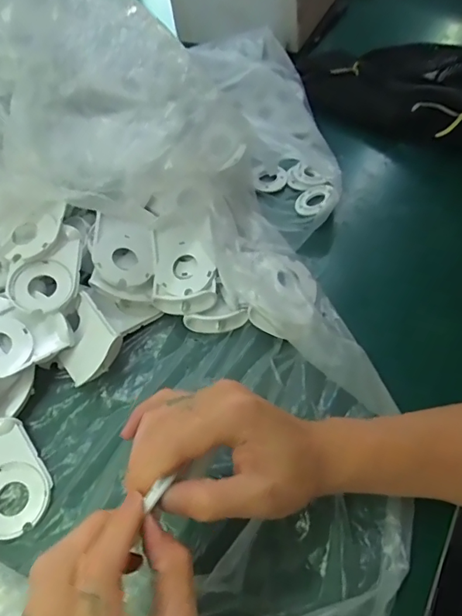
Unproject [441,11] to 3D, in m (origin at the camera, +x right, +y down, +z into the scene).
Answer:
(0.336, -0.473, 0.740)

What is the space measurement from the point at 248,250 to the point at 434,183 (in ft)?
0.827

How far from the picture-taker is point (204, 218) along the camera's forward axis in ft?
1.351

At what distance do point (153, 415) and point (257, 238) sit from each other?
0.241 meters

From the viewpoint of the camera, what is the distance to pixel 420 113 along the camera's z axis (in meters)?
0.500

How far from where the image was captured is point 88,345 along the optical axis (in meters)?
0.386

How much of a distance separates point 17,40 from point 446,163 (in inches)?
17.63

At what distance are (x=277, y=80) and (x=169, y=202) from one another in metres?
0.234

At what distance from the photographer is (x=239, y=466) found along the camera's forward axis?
251 mm

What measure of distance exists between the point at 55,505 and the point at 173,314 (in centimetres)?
17.6

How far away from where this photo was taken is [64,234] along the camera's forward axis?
0.408 meters

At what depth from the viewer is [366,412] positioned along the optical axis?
36.3 centimetres

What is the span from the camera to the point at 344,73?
57.3 cm

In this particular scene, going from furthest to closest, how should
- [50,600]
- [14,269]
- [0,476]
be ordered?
[14,269] → [0,476] → [50,600]

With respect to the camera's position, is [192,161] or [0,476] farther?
[192,161]

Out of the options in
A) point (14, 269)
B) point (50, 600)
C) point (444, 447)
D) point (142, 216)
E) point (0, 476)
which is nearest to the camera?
point (50, 600)

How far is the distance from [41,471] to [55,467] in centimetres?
1.1

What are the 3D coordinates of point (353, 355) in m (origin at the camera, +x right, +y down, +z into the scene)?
(0.100, 0.039, 0.378)

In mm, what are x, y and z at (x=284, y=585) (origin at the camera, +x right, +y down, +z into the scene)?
(34, 175, 293)

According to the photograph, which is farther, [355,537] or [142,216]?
[142,216]

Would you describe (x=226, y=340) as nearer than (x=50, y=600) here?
No

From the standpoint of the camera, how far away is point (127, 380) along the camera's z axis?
1.282ft

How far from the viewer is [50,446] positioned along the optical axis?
1.196ft
